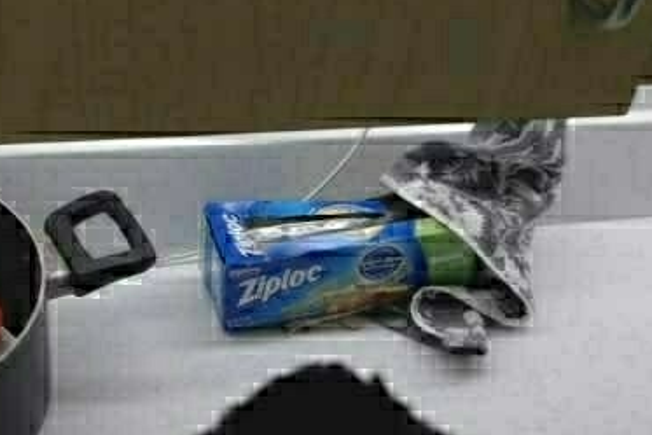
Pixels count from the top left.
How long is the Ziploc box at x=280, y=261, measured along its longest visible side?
18.8 cm
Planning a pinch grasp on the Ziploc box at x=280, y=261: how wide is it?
7.6 cm
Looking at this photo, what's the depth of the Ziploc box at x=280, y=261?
74.6 cm
